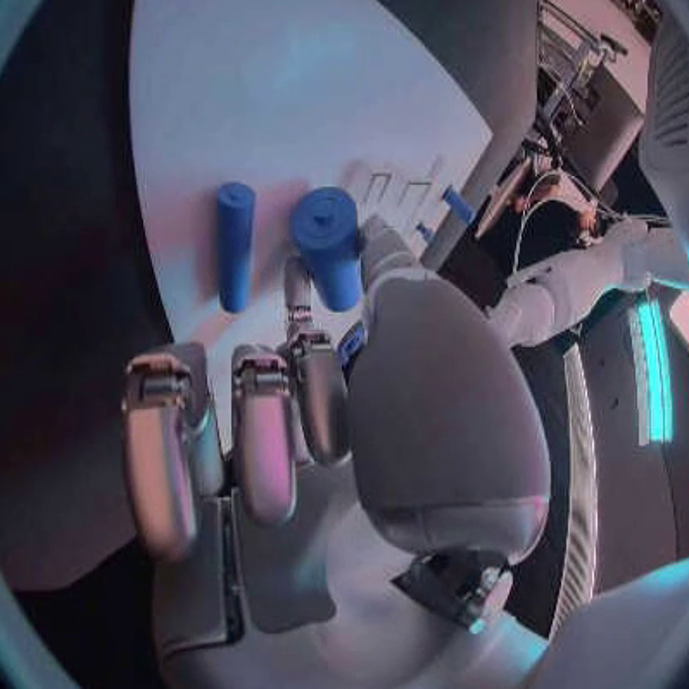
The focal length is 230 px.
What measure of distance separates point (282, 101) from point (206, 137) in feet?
0.101

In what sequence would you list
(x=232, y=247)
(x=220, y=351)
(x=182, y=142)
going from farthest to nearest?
1. (x=220, y=351)
2. (x=232, y=247)
3. (x=182, y=142)

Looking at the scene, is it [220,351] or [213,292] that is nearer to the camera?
[213,292]

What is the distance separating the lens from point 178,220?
0.069m

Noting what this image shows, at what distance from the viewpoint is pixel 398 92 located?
0.319 ft

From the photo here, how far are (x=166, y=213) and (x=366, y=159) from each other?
0.364 feet

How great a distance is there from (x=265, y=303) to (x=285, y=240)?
4.0cm

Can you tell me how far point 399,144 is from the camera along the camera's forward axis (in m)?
0.132

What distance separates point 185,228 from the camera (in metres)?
0.074

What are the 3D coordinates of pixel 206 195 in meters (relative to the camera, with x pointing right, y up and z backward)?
(-0.053, 0.044, -0.072)

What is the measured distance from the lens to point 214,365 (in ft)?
0.492

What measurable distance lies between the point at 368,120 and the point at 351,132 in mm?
13

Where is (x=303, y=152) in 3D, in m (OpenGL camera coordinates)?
(-0.019, 0.069, -0.091)

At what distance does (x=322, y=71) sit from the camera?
66 millimetres

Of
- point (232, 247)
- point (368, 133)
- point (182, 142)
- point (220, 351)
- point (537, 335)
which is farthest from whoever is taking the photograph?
point (537, 335)

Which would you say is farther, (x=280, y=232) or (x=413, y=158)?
(x=413, y=158)

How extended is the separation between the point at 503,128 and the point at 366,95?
0.353 meters

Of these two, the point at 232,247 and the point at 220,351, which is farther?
the point at 220,351

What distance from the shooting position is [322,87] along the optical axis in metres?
0.072

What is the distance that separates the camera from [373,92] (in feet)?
0.291

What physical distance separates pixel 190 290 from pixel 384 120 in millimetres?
128

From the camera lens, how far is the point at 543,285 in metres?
0.304

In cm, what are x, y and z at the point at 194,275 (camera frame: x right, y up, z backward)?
(-6.9, 2.4, -9.1)
